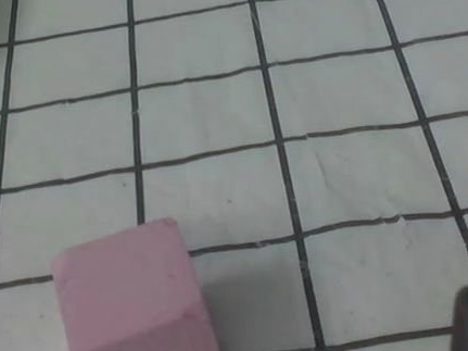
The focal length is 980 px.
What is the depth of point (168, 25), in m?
0.379
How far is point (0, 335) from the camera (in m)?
0.287
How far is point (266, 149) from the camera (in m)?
0.324
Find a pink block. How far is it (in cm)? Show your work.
Pixel: (144, 349)
Opposite edges: (69, 344), (203, 301)
Size in pixels = √((203 − 69)² + (344 − 301)²) = 141 px
Physical size ≈ 3.4 cm
Distance = focal length × physical size / size in pixels = 980 × 3.4 / 141 = 23.6 cm
